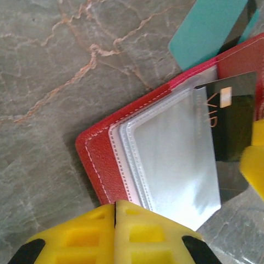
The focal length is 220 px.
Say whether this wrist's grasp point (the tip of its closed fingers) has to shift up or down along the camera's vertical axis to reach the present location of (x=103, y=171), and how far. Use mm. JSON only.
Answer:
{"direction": "up", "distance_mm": 18}

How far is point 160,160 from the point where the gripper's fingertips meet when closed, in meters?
0.035

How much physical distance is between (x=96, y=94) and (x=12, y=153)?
4.0cm

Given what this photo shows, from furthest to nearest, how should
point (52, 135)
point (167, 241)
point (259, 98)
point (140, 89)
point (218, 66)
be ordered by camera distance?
point (259, 98), point (218, 66), point (140, 89), point (52, 135), point (167, 241)

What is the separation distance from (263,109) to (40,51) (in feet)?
0.535

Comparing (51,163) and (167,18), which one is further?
(167,18)

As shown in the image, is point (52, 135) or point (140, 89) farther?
point (140, 89)

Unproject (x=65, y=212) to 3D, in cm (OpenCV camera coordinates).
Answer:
(-2.9, 3.5, 9.3)

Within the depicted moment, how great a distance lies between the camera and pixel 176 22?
0.114 meters

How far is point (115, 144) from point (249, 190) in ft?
0.601

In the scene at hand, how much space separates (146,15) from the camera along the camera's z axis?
3.98 inches

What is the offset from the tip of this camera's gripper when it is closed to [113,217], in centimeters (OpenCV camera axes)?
(0.0, -0.5, -1.9)

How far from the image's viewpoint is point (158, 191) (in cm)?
11.8

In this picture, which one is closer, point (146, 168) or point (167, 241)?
point (167, 241)

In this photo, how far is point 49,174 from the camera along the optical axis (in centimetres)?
8.5

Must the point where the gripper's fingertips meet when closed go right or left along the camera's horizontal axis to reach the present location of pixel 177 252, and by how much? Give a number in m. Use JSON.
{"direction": "right", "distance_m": 0.018}

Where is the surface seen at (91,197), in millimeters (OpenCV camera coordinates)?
(-19, 31, 100)

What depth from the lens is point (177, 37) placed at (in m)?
0.117

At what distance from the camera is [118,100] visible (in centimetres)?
10.0

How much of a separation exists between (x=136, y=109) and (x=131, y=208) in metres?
0.043

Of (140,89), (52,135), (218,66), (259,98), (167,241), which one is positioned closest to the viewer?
(167,241)

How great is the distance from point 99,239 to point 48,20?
75 millimetres

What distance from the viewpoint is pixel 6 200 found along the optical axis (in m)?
0.076

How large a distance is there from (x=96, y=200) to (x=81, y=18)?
79 mm

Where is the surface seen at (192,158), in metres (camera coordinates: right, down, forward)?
(0.035, 0.015, 0.130)

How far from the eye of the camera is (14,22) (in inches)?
2.66

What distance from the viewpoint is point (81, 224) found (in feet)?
0.231
